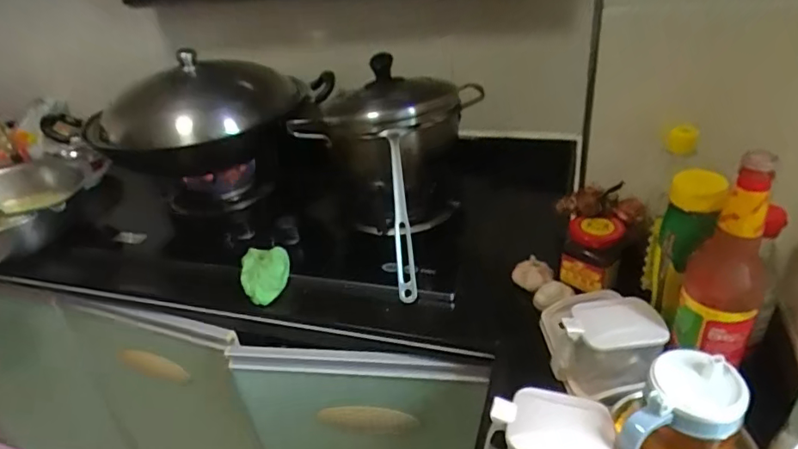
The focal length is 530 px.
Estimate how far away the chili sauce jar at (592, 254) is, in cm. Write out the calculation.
Opposite edges: (591, 217), (591, 291)
Actual size ≈ 10.3 cm
Size in the image = 291 - 217 = 74 px
Distance from the camera = focal length × actual size / size in the image = 530 × 10.3 / 74 = 73.8 cm
